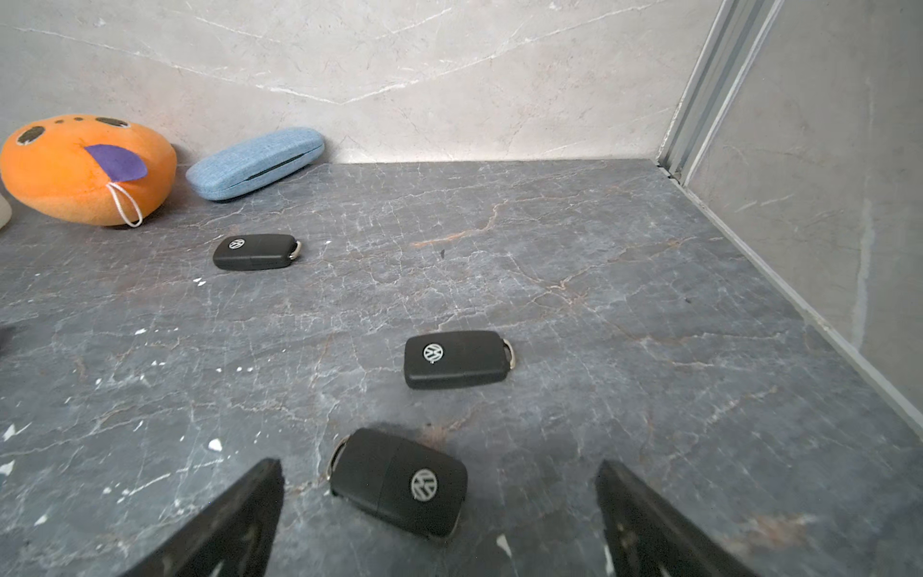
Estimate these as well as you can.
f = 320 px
For the slowest grab of the orange plush toy, should the gripper parked at the left or right edge of the picture be used?
1: right
2: left
-> 1
Does the black car key at (399, 479) miss out on being the more distant of it and the orange plush toy from the lens?
1: no
2: yes
-> 2
If the orange plush toy drifted to the right in the image, would it gain clearance from the black car key at (399, 479)?
1: no
2: yes
-> 1
Flicking between left and right images of a stereo camera here, which would appear to jump more: the orange plush toy or the black car key at (399, 479)?
1: the black car key
2: the orange plush toy
-> 1
Zoomed in at the top of this image and scrolling down, which of the black car key at (399, 479) or the orange plush toy comes into view first?
1: the black car key
2: the orange plush toy
-> 2
In pixel coordinates where y counts downward from the top row, which of the black car key at (399, 479) or the orange plush toy has the larger y value?
1: the orange plush toy
2: the black car key
-> 2
